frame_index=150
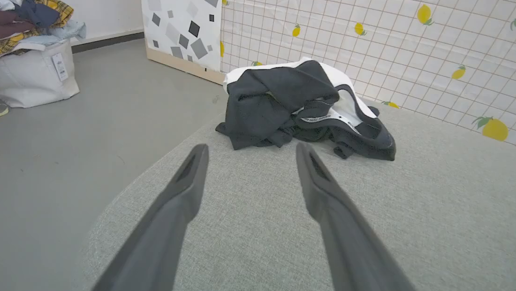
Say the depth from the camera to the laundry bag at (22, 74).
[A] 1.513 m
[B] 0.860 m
[B]
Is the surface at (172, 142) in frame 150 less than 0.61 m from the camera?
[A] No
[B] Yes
[A]
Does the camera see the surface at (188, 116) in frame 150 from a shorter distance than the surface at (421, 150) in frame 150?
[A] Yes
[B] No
[B]
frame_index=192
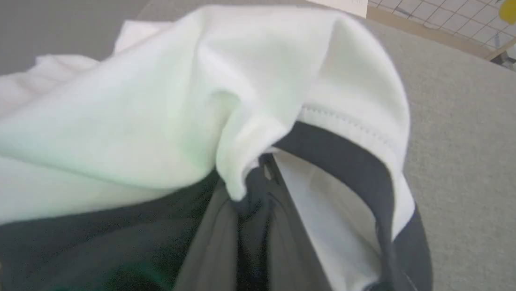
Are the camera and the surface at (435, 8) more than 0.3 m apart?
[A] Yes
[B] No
[A]
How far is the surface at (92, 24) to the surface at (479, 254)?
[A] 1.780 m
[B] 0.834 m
[B]
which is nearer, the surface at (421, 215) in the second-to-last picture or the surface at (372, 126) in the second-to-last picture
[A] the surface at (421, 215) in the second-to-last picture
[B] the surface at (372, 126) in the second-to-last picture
[A]
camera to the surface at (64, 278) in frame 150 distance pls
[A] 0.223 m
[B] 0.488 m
[B]
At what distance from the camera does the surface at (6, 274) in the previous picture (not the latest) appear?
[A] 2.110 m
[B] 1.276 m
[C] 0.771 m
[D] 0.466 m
[D]
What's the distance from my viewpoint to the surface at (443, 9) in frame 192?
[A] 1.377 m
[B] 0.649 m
[B]
